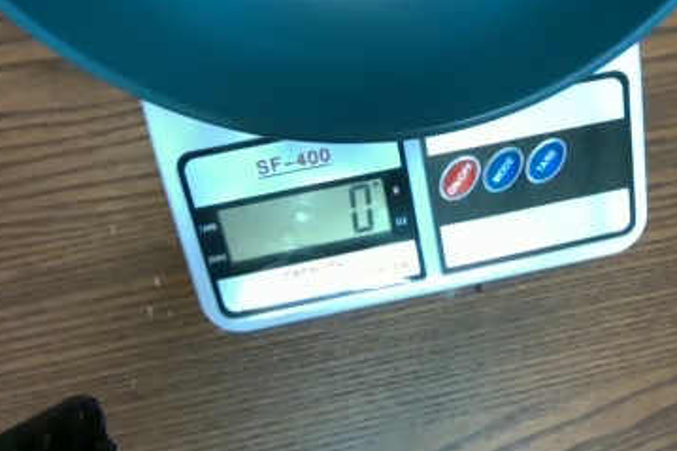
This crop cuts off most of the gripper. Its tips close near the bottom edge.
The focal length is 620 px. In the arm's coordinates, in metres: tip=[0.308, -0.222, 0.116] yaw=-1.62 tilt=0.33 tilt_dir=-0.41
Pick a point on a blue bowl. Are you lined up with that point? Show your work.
Blue bowl: at (340, 8)
Spot straight below the gripper: (369, 270)
Gap right in the image ≈ -0.009 m
Gap up in the image ≈ 0.080 m
Image right, in the arm's axes = (cos(yaw), sin(yaw)) = (cos(-1.62), sin(-1.62)) = (-0.049, -0.999)
Image up, in the arm's axes = (-sin(yaw), cos(yaw)) = (0.999, -0.049)
Move = gap right × image right + gap up × image up = -0.009 × (-0.049, -0.999) + 0.080 × (0.999, -0.049) = (0.080, 0.005) m
Target = tip + move = (0.308, -0.222) + (0.080, 0.005) = (0.388, -0.217) m
Distance to move = √(0.080² + 0.005²) = 0.080 m
Lined up (within 0.02 m)? 0.080 ≥ 0.02, so no
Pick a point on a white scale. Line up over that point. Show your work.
White scale: at (327, 227)
Spot straight below the gripper: (369, 270)
Gap right in the image ≈ -0.014 m
Gap up in the image ≈ 0.015 m
Image right, in the arm's axes = (cos(yaw), sin(yaw)) = (cos(-1.62), sin(-1.62)) = (-0.049, -0.999)
Image up, in the arm's axes = (-sin(yaw), cos(yaw)) = (0.999, -0.049)
Move = gap right × image right + gap up × image up = -0.014 × (-0.049, -0.999) + 0.015 × (0.999, -0.049) = (0.016, 0.013) m
Target = tip + move = (0.308, -0.222) + (0.016, 0.013) = (0.324, -0.209) m
Distance to move = √(0.016² + 0.013²) = 0.021 m
Lined up already (within 0.02 m)? 0.021 ≥ 0.02, so no
